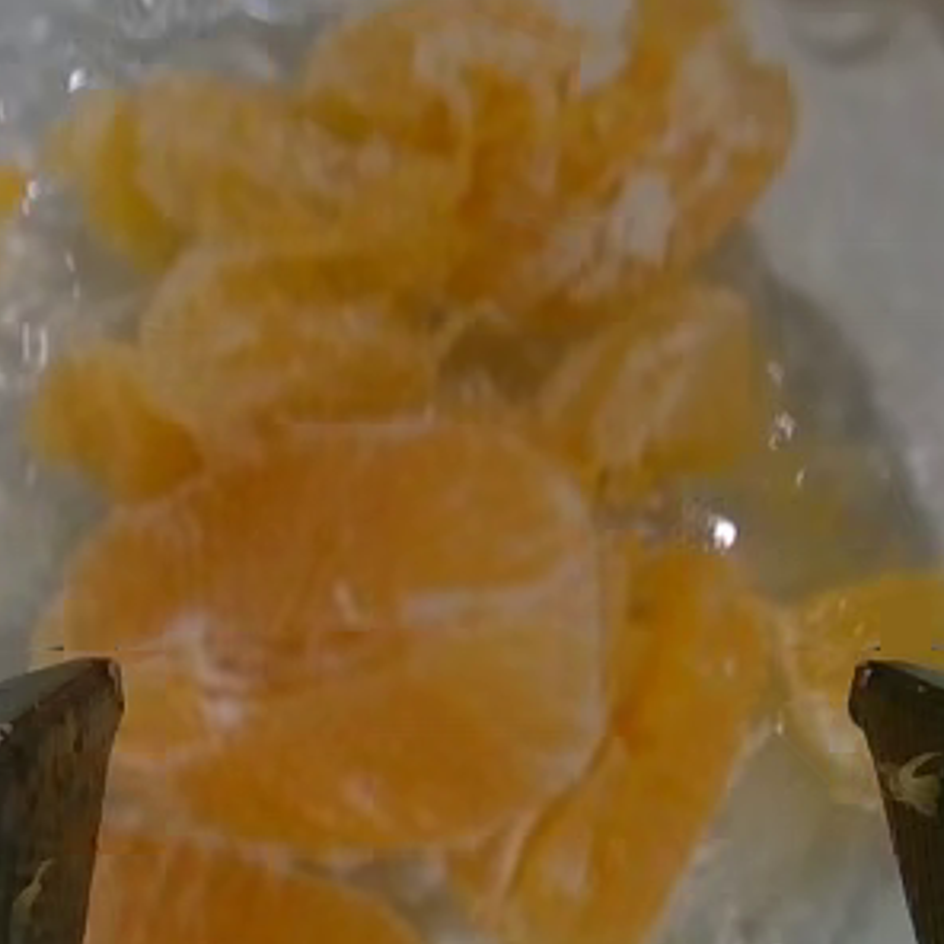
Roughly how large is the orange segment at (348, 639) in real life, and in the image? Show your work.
True size ~ 4.8 cm
Edges: (104, 653), (598, 626)
Size in the image = sqrt((598 - 104)**2 + (653 - 626)**2) = 495 px
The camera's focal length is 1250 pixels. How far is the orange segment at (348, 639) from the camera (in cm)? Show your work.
Distance from the camera = focal length * true size / size in the image = 1250 * 4.8 / 495 = 12.1 cm
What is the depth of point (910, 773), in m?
0.095
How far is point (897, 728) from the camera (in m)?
0.097
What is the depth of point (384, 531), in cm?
11.7
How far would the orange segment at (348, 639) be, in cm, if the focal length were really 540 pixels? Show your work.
Distance from the camera = focal length * true size / size in the image = 540 * 4.8 / 495 = 5.2 cm
